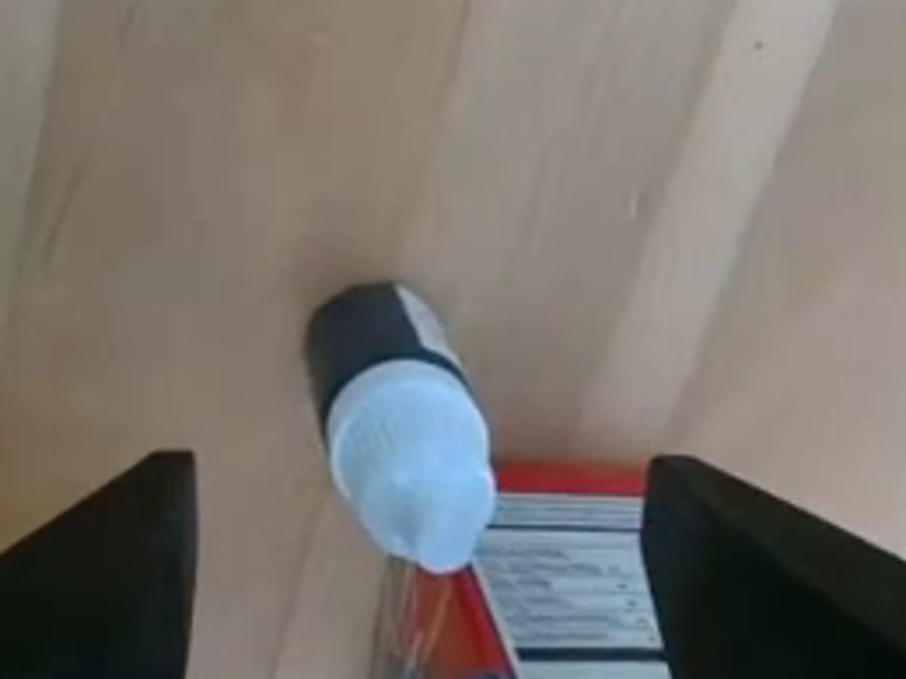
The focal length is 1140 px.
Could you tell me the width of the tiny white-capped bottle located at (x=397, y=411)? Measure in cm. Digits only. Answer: 1.7
